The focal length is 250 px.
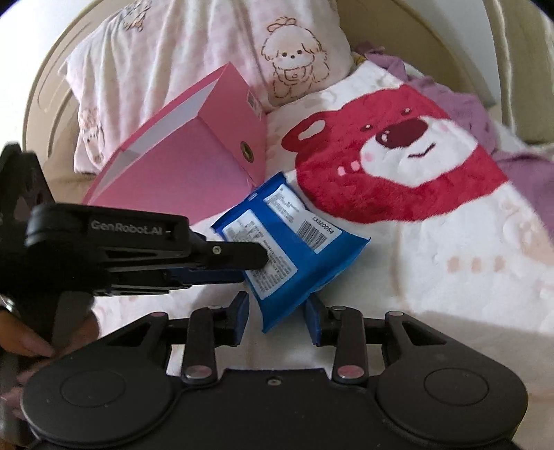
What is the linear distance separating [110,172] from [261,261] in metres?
0.371

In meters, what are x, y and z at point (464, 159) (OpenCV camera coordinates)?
(0.129, -0.052, 0.132)

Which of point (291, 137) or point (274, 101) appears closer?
point (291, 137)

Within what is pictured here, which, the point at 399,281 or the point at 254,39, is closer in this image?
the point at 399,281

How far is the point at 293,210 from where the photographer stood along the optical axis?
0.592ft

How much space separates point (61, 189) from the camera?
510mm

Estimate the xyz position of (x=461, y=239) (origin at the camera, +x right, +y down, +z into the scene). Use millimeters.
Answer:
(100, 1, 109)

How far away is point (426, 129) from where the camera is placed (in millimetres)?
165

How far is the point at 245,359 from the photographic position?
0.449 ft

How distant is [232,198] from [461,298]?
8.31 inches

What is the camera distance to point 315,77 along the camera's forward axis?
322 mm

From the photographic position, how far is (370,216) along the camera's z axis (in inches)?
6.08

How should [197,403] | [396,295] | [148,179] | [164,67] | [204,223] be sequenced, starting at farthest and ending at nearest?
[164,67]
[204,223]
[148,179]
[396,295]
[197,403]

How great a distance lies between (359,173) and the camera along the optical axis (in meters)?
0.181

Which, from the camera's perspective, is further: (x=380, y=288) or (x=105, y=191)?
(x=105, y=191)

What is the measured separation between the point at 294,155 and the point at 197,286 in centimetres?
15.4

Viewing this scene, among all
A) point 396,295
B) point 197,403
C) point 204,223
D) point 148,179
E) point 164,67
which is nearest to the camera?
point 197,403

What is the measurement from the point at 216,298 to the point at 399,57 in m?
0.535

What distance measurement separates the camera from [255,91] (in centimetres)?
34.5

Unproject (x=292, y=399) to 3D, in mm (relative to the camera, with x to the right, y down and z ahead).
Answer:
(4, 36, 48)

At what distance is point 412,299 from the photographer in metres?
0.109

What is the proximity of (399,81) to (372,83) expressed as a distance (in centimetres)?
3.8

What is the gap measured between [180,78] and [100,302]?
380mm
